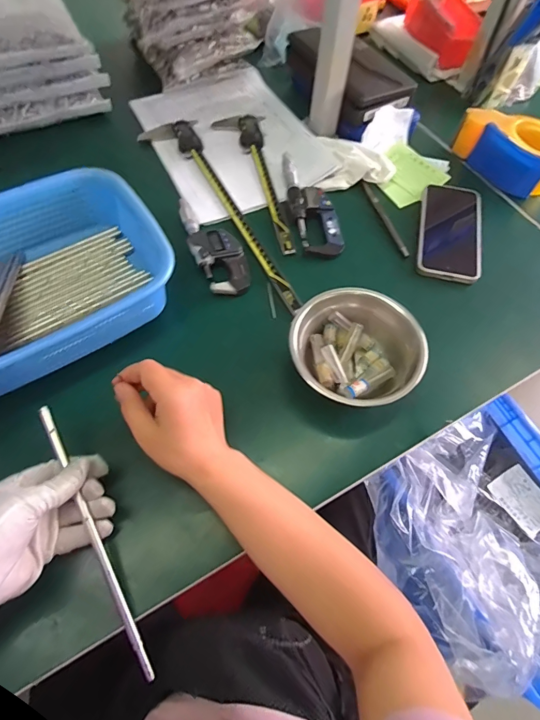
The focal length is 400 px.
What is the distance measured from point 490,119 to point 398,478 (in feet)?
1.69

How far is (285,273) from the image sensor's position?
1.587 ft

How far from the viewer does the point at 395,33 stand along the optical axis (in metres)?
0.70

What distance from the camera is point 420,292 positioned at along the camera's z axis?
48.4 cm

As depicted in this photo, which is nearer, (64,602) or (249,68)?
(64,602)

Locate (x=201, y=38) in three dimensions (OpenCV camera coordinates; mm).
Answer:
(-103, -484, 602)

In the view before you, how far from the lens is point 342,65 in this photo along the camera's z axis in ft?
1.68

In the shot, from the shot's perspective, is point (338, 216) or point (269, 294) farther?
point (338, 216)

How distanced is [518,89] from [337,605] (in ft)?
2.68

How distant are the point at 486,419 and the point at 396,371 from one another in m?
0.47

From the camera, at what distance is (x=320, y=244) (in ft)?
1.64

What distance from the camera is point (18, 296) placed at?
445mm

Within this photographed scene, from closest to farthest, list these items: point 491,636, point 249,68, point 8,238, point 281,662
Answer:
point 281,662 → point 8,238 → point 491,636 → point 249,68

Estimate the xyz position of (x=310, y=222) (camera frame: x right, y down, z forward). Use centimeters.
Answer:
(5.2, -17.7, 51.5)

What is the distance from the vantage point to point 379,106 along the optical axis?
1.806 ft

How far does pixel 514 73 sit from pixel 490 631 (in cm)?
80.7

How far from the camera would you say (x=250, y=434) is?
16.48 inches

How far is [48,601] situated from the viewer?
0.33 m

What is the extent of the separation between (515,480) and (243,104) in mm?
792

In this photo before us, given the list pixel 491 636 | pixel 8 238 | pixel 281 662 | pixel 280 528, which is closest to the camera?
pixel 280 528

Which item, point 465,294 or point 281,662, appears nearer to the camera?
point 281,662

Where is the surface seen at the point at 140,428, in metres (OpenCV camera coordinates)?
(-0.104, 0.055, 0.325)

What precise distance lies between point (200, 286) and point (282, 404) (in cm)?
16.7
